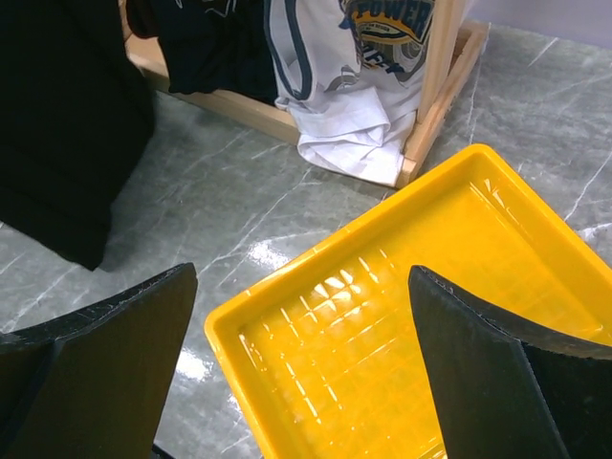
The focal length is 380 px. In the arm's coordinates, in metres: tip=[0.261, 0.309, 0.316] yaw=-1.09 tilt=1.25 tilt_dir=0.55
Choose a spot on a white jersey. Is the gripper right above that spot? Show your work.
White jersey: pixel (349, 56)
Spot straight below the gripper: (359, 338)
Offset right in the picture ≈ 0.010 m (as if seen from straight overhead; perspective puts the point's pixel left of the landing spot)
Offset up in the picture ≈ 0.271 m
Picture right, in the arm's axes = (cos(yaw), sin(yaw)) = (cos(-1.09), sin(-1.09)) = (0.462, -0.887)
Picture up, in the arm's axes = (-sin(yaw), cos(yaw)) = (0.887, 0.462)
Move = offset right × picture right + offset up × picture up = 0.010 × (0.462, -0.887) + 0.271 × (0.887, 0.462) = (0.245, 0.116) m
Target = tip + move = (0.261, 0.309) + (0.245, 0.116) = (0.506, 0.425) m
Distance to move = √(0.245² + 0.116²) = 0.271 m
Lined up (within 0.02 m)? 0.271 ≥ 0.02, so no
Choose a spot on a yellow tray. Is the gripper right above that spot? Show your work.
Yellow tray: pixel (316, 346)
Spot straight below the gripper: (359, 338)
Offset right in the picture ≈ -0.049 m
Offset up in the picture ≈ -0.008 m
Picture right, in the arm's axes = (cos(yaw), sin(yaw)) = (cos(-1.09), sin(-1.09)) = (0.462, -0.887)
Picture up, in the arm's axes = (-sin(yaw), cos(yaw)) = (0.887, 0.462)
Move = offset right × picture right + offset up × picture up = -0.049 × (0.462, -0.887) + (-0.008) × (0.887, 0.462) = (-0.030, 0.040) m
Target = tip + move = (0.261, 0.309) + (-0.030, 0.040) = (0.231, 0.349) m
Distance to move = √((-0.030)² + 0.040²) = 0.050 m
Lined up (within 0.02 m)? 0.050 ≥ 0.02, so no
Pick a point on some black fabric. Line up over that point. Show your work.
Black fabric: pixel (77, 104)
Spot straight below the gripper: (359, 338)
Offset right in the picture ≈ -0.306 m
Offset up in the picture ≈ 0.251 m
Picture right, in the arm's axes = (cos(yaw), sin(yaw)) = (cos(-1.09), sin(-1.09)) = (0.462, -0.887)
Picture up, in the arm's axes = (-sin(yaw), cos(yaw)) = (0.887, 0.462)
Move = offset right × picture right + offset up × picture up = -0.306 × (0.462, -0.887) + 0.251 × (0.887, 0.462) = (0.081, 0.387) m
Target = tip + move = (0.261, 0.309) + (0.081, 0.387) = (0.342, 0.696) m
Distance to move = √(0.081² + 0.387²) = 0.395 m
Lined up already (within 0.02 m)? 0.395 ≥ 0.02, so no
